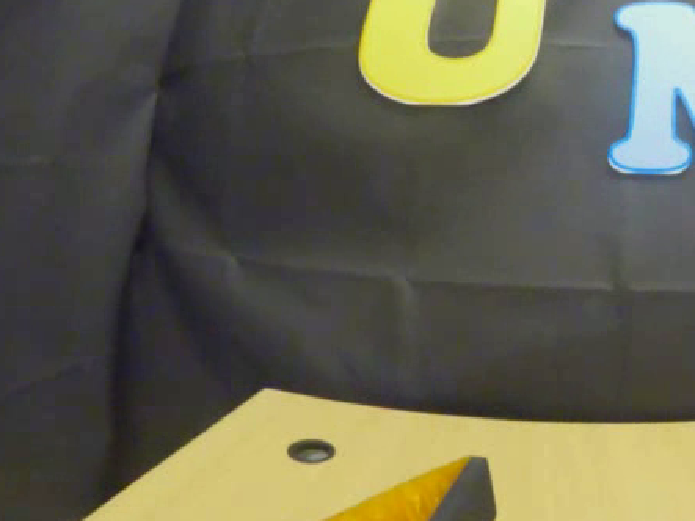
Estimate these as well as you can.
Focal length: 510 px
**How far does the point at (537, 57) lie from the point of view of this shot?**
The depth is 0.718 m.

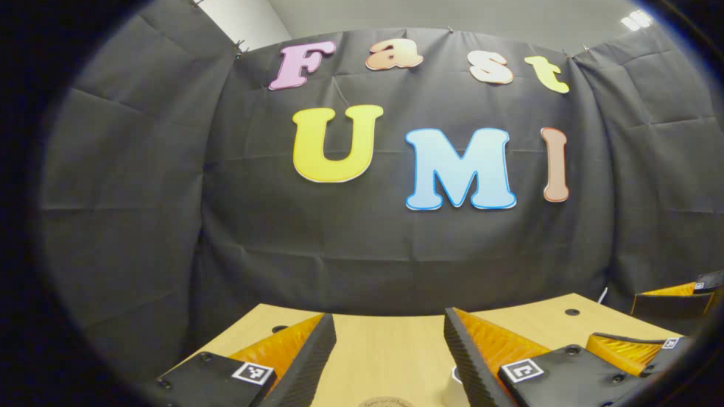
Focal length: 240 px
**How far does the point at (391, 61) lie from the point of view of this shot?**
The depth is 0.962 m.

